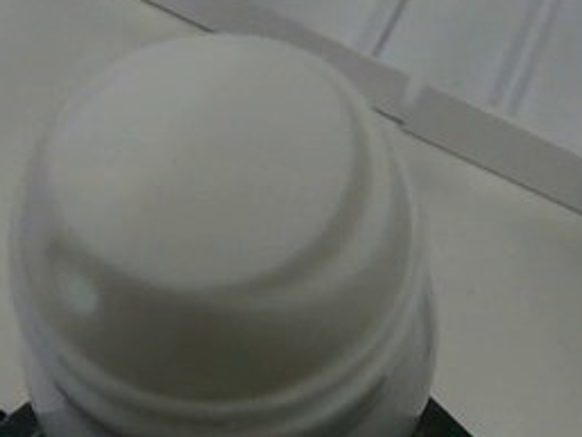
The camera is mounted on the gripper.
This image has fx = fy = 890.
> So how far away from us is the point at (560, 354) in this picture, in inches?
17.1 in
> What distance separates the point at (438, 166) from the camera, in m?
0.471 m
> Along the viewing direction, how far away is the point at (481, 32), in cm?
51.2 cm
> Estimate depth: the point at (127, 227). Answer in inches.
3.0 in
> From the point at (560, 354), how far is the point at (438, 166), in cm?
11.5 cm
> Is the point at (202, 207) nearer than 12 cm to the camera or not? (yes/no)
Yes
